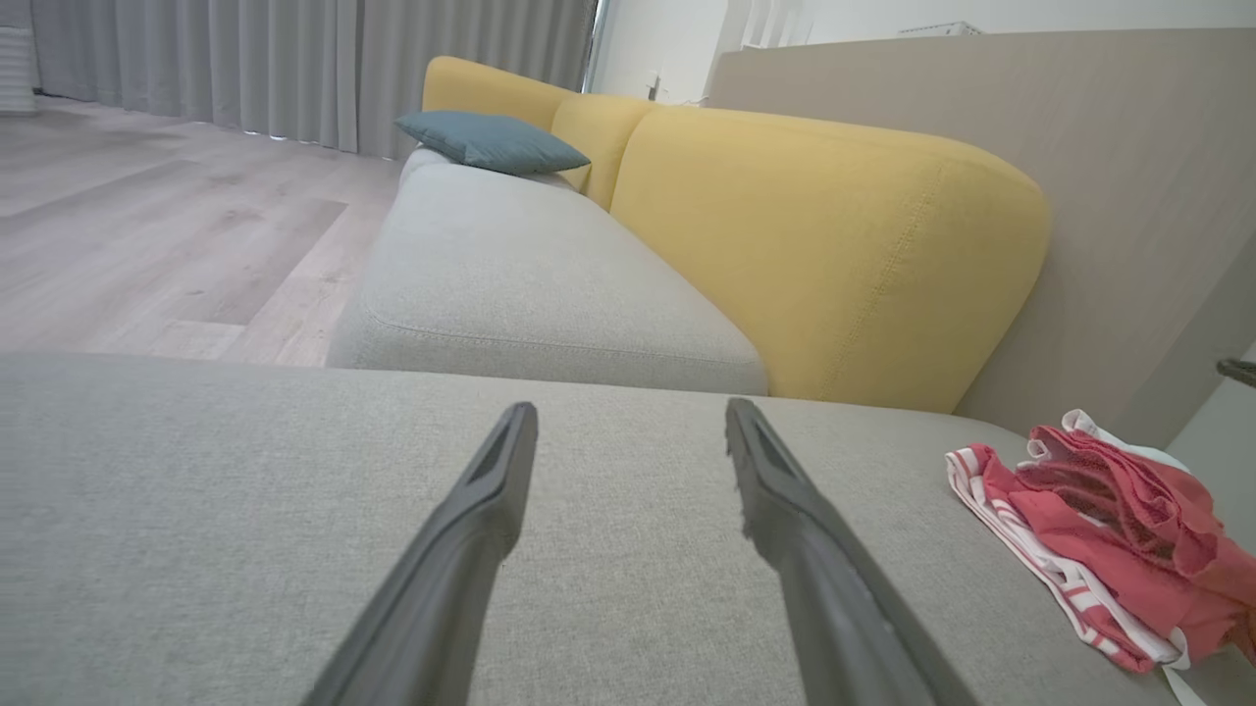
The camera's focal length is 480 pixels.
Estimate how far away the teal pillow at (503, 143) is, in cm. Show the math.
Actual size ~ 64.9 cm
Edge pixels: (395, 122), (589, 161)
Size in pixels = sqrt((589 - 395)**2 + (161 - 122)**2) = 198 px
Depth = focal length * actual size / size in pixels = 480 * 64.9 / 198 = 157.3 cm
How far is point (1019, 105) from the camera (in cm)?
73.0
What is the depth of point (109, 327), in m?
0.87
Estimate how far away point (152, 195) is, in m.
1.51
